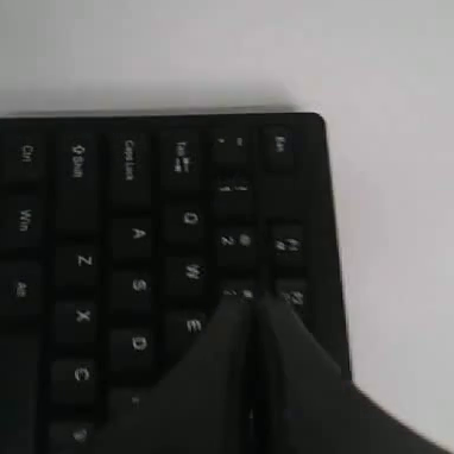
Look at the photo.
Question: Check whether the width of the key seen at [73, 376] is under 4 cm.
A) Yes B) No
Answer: A

